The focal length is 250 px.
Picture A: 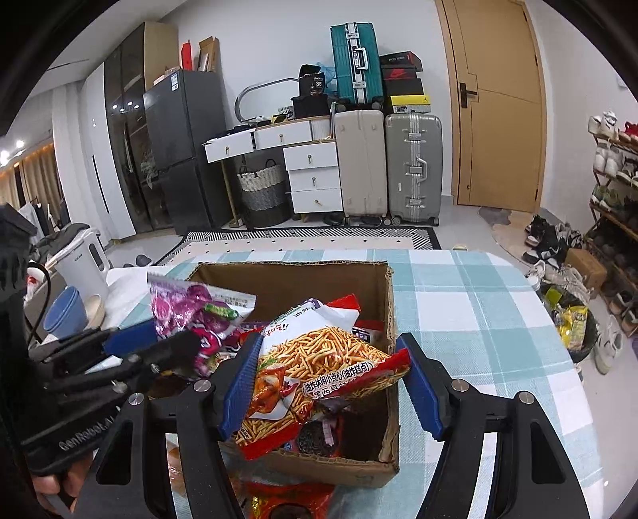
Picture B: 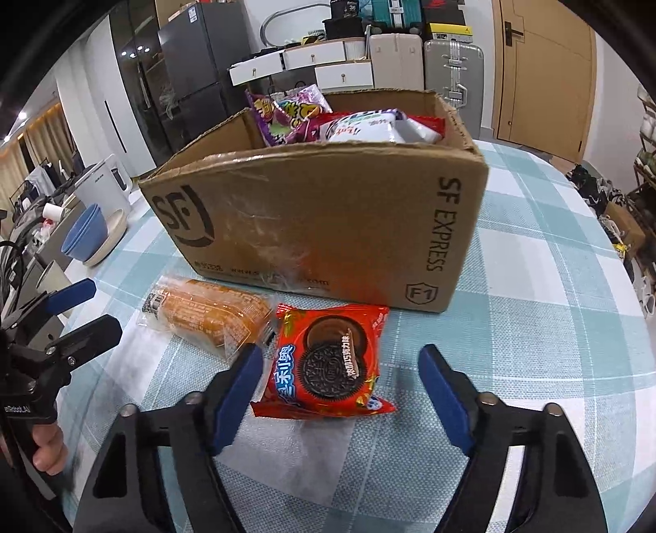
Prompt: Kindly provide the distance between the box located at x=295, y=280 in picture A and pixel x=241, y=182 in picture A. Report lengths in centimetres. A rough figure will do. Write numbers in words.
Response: two hundred sixteen centimetres

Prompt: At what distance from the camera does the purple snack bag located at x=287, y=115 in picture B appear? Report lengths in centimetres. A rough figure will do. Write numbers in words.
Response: seventeen centimetres

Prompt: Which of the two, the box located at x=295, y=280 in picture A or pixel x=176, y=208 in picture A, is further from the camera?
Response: pixel x=176, y=208 in picture A

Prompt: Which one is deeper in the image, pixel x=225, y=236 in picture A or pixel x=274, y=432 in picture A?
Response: pixel x=225, y=236 in picture A

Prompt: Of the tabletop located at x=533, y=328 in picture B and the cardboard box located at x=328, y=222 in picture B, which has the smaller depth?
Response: the cardboard box

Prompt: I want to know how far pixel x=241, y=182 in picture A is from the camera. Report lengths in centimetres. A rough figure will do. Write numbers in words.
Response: two hundred six centimetres

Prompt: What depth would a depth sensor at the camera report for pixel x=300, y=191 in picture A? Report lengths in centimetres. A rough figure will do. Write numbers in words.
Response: two hundred four centimetres

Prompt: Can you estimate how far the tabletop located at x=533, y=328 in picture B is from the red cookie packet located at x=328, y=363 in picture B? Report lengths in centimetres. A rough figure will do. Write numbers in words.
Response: fifteen centimetres

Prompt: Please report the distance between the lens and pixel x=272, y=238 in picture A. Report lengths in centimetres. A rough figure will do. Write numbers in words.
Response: two hundred three centimetres

